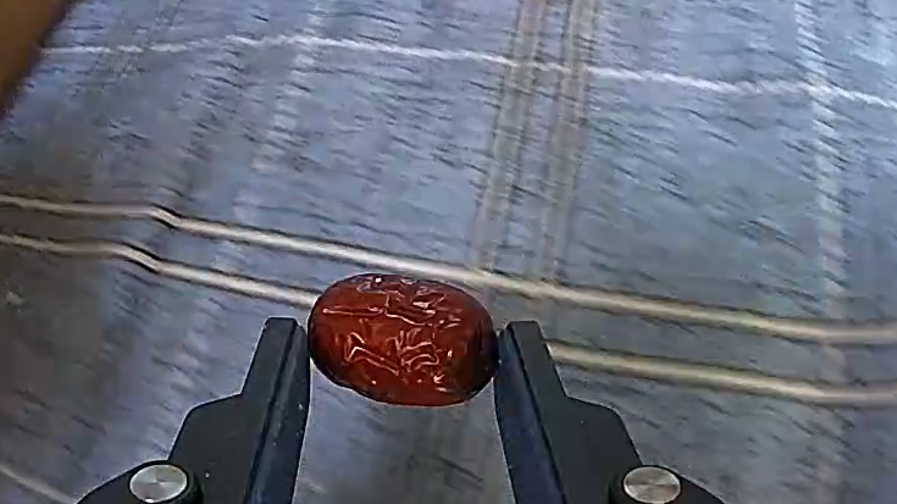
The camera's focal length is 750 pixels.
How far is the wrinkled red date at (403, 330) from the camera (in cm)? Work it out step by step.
Physical size: about 2.1 cm
Edges: (393, 405), (411, 277)
Size in pixels = sqrt((411 - 393)^2 + (405 - 277)^2) = 129 px
Depth = focal length * physical size / size in pixels = 750 * 2.1 / 129 = 12.2 cm
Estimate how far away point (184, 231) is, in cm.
21.0
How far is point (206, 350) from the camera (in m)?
0.185
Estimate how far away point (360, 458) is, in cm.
15.9
